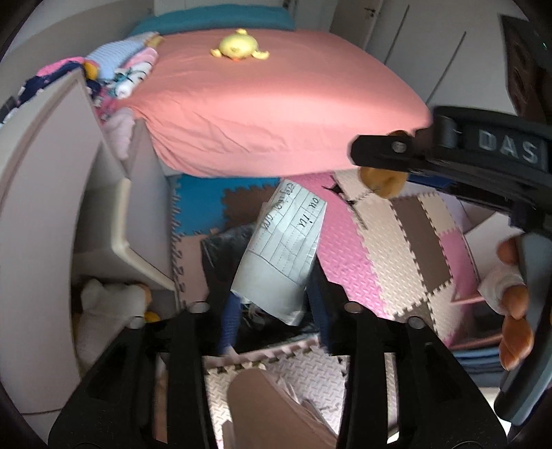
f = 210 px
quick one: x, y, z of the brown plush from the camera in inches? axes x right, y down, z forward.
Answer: (2.3, -0.9, 4.3)
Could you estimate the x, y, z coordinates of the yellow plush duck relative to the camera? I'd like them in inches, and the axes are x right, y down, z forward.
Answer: (-6.5, -29.4, 26.7)
